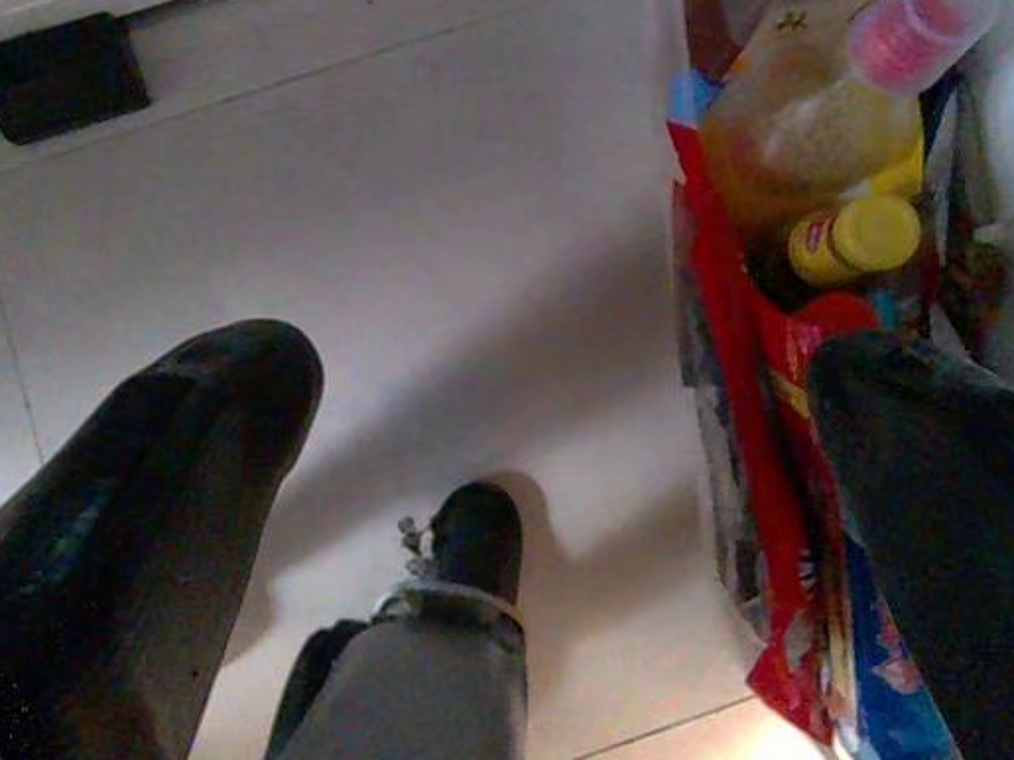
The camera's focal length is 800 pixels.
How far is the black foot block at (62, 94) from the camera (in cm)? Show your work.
Real size ≈ 7.5 cm
Edges: (44, 31), (73, 129)
Apparent size = √((73 - 44)² + (129 - 31)²) = 102 px
Depth = focal length · real size / apparent size = 800 · 7.5 / 102 = 58.8 cm
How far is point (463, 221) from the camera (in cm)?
61.6
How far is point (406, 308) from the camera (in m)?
0.611
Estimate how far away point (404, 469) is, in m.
0.602
